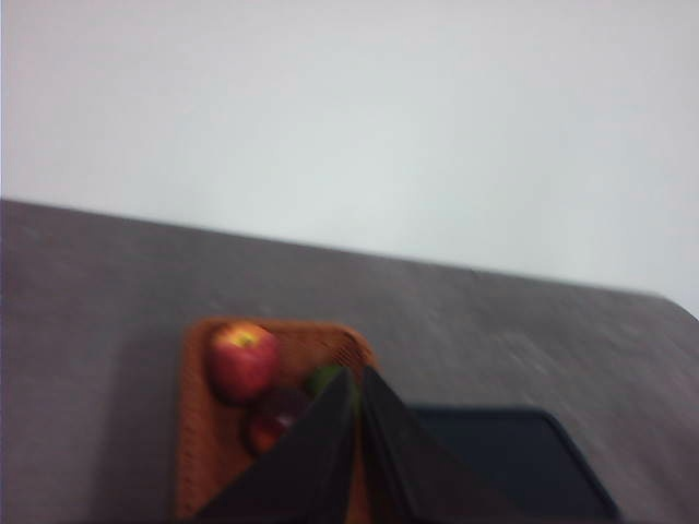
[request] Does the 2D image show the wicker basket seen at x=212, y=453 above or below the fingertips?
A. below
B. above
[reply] A. below
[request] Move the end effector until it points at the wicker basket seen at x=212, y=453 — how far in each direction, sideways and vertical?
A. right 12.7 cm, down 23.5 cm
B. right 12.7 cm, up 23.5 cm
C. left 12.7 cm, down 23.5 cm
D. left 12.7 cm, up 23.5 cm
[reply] C. left 12.7 cm, down 23.5 cm
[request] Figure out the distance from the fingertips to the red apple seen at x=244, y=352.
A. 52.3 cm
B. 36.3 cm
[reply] B. 36.3 cm
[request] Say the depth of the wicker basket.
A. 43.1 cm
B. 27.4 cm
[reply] A. 43.1 cm
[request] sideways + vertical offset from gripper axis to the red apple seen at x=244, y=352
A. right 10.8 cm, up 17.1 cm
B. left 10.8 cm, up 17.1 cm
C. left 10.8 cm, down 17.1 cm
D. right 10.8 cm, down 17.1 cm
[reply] C. left 10.8 cm, down 17.1 cm
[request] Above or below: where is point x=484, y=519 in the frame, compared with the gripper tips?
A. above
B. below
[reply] B. below
